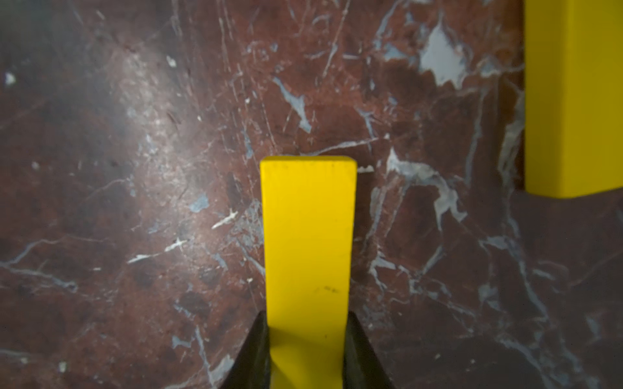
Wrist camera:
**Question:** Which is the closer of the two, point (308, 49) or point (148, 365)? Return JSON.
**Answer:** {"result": "point (308, 49)"}

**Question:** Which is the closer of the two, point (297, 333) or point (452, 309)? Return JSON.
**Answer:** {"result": "point (297, 333)"}

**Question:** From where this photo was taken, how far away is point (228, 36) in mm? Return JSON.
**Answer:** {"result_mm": 78}

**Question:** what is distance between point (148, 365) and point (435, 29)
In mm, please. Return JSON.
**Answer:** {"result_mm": 181}

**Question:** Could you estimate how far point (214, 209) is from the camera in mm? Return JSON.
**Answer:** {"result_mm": 89}

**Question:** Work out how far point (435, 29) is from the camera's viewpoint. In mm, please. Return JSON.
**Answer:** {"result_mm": 79}

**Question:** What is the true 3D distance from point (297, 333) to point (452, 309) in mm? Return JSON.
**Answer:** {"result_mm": 76}

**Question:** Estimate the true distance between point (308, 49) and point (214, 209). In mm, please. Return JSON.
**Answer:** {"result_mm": 67}

